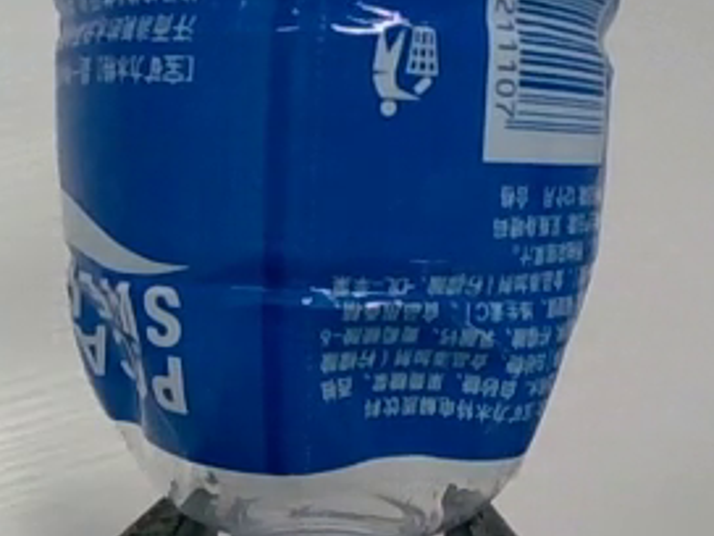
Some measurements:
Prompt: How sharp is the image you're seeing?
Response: Rather soft and slightly blurry.

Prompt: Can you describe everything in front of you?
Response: A clear plastic bottle with a blue label fills most of my view, and its white printing, including Chinese text, a litter-bin symbol and a barcode, appears upside down. Dark tips, probably my gripper's, show at the bottom edge near the clear end of the bottle. The background is a plain, pale surface.

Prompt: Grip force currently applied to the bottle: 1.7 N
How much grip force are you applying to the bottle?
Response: I'm applying 1.7 N of grip force to the bottle.

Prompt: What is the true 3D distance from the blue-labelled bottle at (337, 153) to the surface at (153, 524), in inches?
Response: 2.2 inches

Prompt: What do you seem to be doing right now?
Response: Gripping or handling a drink bottle.

